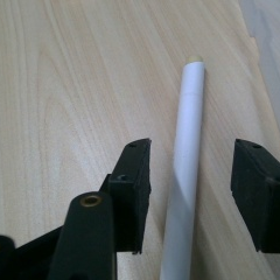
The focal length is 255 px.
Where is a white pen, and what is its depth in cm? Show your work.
Pixel: (187, 158)
Edges: (173, 168), (198, 171)
Span in the image = √((198 − 173)² + (171 − 168)²) = 25 px
Real span ≈ 1.2 cm
Depth = focal length × real span / span in the image = 255 × 1.2 / 25 = 12.2 cm
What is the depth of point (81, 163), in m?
0.137
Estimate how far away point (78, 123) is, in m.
0.147
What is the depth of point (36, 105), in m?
0.155
